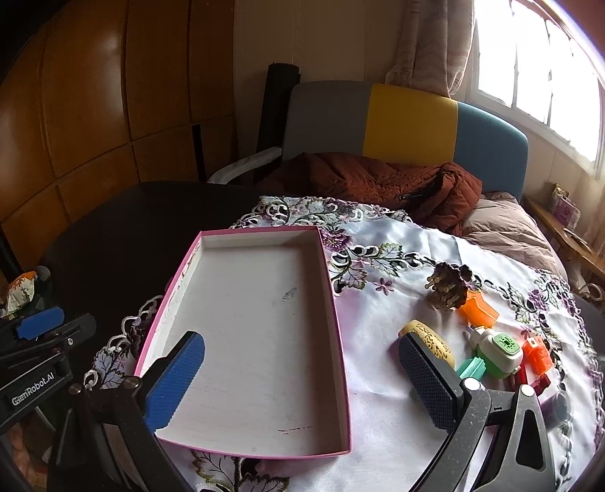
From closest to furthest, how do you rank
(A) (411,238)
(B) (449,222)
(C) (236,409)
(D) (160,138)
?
(C) (236,409), (A) (411,238), (B) (449,222), (D) (160,138)

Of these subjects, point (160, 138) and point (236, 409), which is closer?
point (236, 409)

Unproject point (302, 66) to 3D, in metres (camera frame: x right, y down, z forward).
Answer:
(0.007, -1.077, 0.918)

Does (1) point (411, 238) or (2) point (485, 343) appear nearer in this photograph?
(2) point (485, 343)

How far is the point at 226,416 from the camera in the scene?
0.542ft

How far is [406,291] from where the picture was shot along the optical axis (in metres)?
0.29

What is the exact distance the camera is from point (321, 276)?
0.969ft

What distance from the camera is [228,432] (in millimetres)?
154

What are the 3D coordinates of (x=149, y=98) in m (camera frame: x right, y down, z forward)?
(-0.684, -0.753, 0.675)

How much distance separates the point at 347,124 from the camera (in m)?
0.84

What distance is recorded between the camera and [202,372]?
0.652 feet

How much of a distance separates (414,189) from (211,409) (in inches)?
28.27

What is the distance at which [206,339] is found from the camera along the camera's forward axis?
0.754 feet

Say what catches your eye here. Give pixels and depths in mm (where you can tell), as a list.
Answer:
- shallow pink-rimmed box (277, 340): 231 mm
- cloth (397, 242): 379 mm
- pine cone (450, 288): 239 mm
- white-and-green gadget (498, 351)
- rust quilted jacket (378, 181): 693 mm
- grey-yellow-blue headboard (408, 121): 730 mm

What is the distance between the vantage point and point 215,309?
0.861 feet

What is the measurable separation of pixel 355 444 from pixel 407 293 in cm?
20.4

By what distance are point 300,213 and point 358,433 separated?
1.218 feet

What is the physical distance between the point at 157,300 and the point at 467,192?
81.3cm
